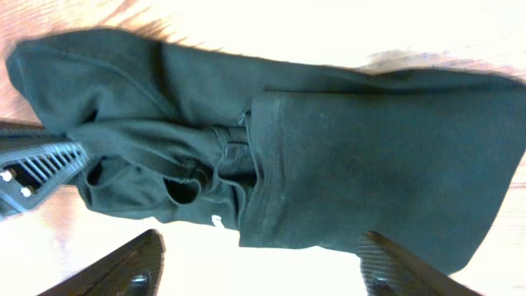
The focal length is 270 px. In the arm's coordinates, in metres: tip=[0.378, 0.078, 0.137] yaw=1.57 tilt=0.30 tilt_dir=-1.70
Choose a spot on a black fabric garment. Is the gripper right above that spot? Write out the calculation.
Black fabric garment: pixel (320, 153)
Where the gripper would land: (308, 134)
Offset right in the image ≈ 0.010 m
Offset up in the image ≈ -0.014 m
Image right, in the arm's axes = (cos(yaw), sin(yaw)) = (cos(1.57), sin(1.57)) = (0.001, 1.000)
Image up, in the arm's axes = (-sin(yaw), cos(yaw)) = (-1.000, 0.001)
Move = offset right × image right + offset up × image up = 0.010 × (0.001, 1.000) + (-0.014) × (-1.000, 0.001) = (0.014, 0.010) m
Target = tip + move = (0.378, 0.078) + (0.014, 0.010) = (0.392, 0.088) m
Distance to move = √(0.014² + 0.010²) = 0.017 m
Lined up (within 0.02 m)? 0.017 < 0.02, so yes
